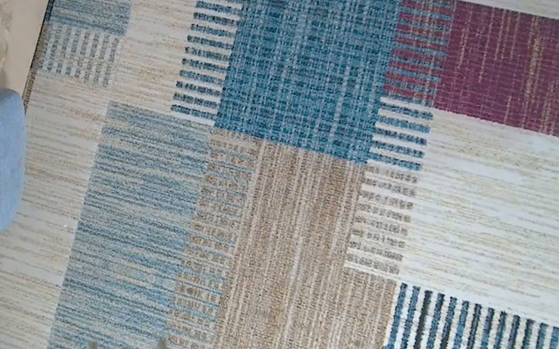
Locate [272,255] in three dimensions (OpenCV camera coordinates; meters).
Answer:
(-0.014, 0.094, 0.597)

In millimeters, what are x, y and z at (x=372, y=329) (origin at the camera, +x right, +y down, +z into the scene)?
(99, 173, 609)

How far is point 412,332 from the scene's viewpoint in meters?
0.617

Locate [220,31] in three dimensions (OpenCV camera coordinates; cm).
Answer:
(-8.1, -17.6, 61.2)

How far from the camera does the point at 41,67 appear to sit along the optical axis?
0.563 metres

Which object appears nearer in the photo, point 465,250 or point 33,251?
point 33,251

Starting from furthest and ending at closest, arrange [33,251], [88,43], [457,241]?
[457,241], [88,43], [33,251]

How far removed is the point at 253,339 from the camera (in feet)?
1.914

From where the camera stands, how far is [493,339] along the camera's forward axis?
63.1 centimetres

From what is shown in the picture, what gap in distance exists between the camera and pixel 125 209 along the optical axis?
1.864ft

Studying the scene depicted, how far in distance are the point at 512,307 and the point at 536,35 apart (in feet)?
0.992

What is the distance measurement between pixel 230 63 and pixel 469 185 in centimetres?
31.5

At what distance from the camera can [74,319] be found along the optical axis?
544mm

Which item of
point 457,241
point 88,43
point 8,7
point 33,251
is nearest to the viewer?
point 8,7

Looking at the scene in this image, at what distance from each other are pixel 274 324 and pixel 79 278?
251 millimetres

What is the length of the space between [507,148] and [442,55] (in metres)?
0.127

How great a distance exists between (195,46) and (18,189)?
28.6 cm

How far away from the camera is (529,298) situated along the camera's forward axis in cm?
64.3

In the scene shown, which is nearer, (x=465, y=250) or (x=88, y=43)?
(x=88, y=43)

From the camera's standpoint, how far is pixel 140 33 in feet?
1.944

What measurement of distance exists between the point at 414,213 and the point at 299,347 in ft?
0.674

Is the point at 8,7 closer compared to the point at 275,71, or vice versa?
the point at 8,7

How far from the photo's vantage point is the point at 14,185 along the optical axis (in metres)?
0.462
